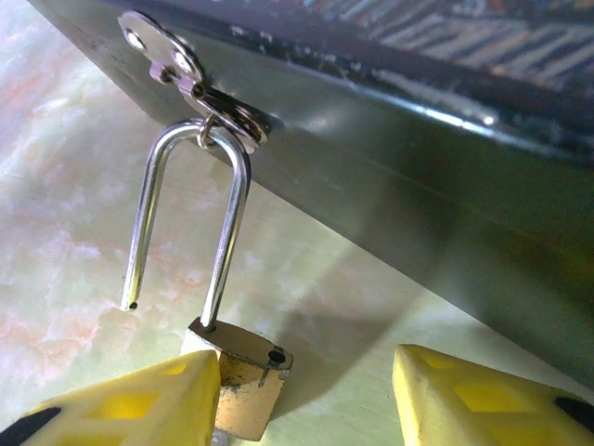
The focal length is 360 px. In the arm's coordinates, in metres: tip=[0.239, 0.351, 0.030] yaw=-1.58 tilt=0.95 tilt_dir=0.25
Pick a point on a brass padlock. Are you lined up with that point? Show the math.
Brass padlock: pixel (237, 381)
Where the gripper would land if lowered vertically: (327, 370)
Error right in the image ~ -0.019 m
Error up in the image ~ -0.003 m
Image right, in the arm's axes = (cos(yaw), sin(yaw)) = (cos(-1.58), sin(-1.58)) = (-0.009, -1.000)
Image up, in the arm's axes = (-sin(yaw), cos(yaw)) = (1.000, -0.009)
Move = error right * image right + error up * image up = -0.019 * (-0.009, -1.000) + (-0.003) * (1.000, -0.009) = (-0.003, 0.019) m
Target = tip + move = (0.239, 0.351) + (-0.003, 0.019) = (0.236, 0.370) m
Distance to move = sqrt((-0.003)**2 + 0.019**2) = 0.019 m
Lined up (within 0.02 m)? 0.019 < 0.02, so yes
